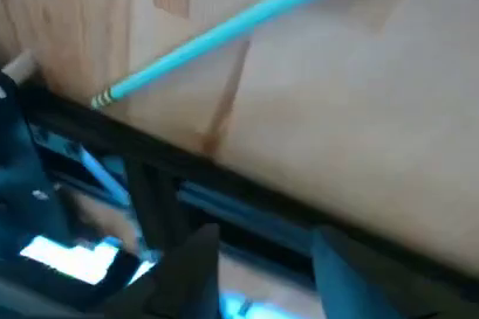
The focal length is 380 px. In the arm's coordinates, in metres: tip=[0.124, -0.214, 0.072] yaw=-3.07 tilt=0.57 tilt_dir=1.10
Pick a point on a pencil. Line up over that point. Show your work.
Pencil: at (235, 30)
Where the gripper would land: (322, 88)
Error right in the picture ≈ -0.039 m
Error up in the picture ≈ 0.022 m
Picture right, in the arm's axes = (cos(yaw), sin(yaw)) = (cos(-3.07), sin(-3.07)) = (-0.997, -0.072)
Picture up, in the arm's axes = (-sin(yaw), cos(yaw)) = (0.072, -0.997)
Move = error right × picture right + error up × picture up = -0.039 × (-0.997, -0.072) + 0.022 × (0.072, -0.997) = (0.040, -0.019) m
New position = tip + move = (0.124, -0.214) + (0.040, -0.019) = (0.164, -0.233) m
Distance to move = √(0.040² + (-0.019)²) = 0.044 m
Lined up before the move (within 0.02 m)? 0.044 ≥ 0.02, so no
